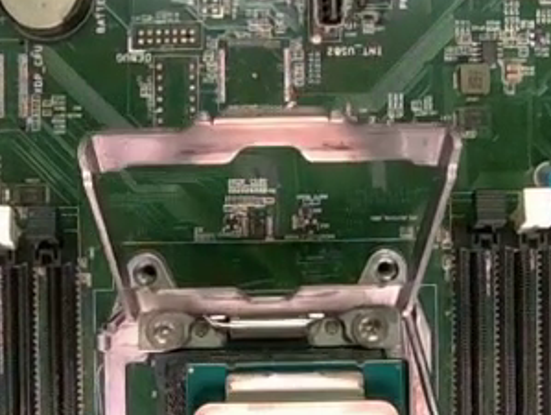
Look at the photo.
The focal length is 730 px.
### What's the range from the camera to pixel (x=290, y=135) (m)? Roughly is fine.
0.17 m.

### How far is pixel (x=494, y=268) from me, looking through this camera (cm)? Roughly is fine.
17 cm.

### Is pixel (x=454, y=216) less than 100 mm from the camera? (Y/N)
N.

